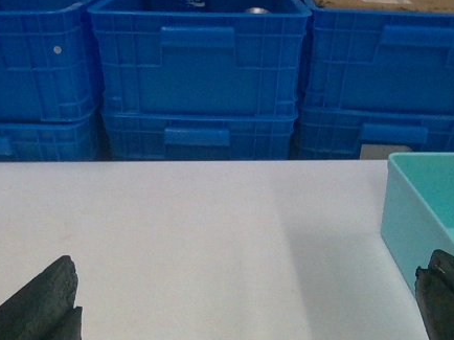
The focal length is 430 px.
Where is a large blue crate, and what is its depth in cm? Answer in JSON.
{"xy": [225, 61], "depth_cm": 60.7}
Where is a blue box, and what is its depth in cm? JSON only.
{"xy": [409, 62], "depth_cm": 63.4}
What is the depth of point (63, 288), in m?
0.091
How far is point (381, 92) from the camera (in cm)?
66.2
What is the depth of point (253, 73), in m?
0.617
